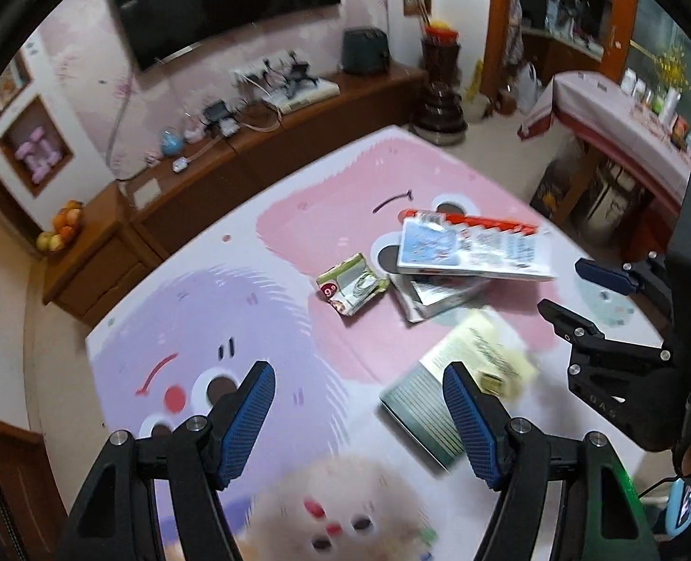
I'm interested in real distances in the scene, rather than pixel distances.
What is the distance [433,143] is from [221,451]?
1773 mm

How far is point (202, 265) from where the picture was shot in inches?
14.47

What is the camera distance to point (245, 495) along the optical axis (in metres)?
0.217

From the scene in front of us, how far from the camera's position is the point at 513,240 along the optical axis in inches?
11.24

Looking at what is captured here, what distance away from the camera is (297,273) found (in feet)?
1.129

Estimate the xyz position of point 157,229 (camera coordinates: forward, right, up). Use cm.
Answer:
(103.1, -79.5, 22.2)

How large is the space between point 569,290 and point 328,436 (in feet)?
1.106

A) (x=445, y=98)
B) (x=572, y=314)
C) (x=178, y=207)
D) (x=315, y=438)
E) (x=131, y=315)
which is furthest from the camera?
(x=445, y=98)

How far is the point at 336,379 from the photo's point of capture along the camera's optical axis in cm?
27.5

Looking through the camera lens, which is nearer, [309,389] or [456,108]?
[309,389]

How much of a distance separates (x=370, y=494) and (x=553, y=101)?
1.136 m

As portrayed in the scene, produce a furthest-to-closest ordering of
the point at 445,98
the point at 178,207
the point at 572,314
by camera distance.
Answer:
the point at 445,98
the point at 178,207
the point at 572,314

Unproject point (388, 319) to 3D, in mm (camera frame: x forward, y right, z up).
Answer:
(302, 45, -41)

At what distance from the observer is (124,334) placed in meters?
0.323

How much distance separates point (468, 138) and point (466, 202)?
153.0 centimetres

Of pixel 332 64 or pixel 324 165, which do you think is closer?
pixel 324 165

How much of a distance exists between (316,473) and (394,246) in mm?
269

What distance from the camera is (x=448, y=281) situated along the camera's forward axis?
0.960 feet

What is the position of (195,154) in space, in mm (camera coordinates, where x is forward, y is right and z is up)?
(1087, -670, 567)

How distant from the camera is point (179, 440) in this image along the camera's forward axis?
0.067m

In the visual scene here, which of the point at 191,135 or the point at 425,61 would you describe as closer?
the point at 191,135

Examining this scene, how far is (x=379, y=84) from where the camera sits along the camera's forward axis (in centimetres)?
129.3

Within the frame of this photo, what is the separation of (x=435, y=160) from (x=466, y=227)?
0.654 ft
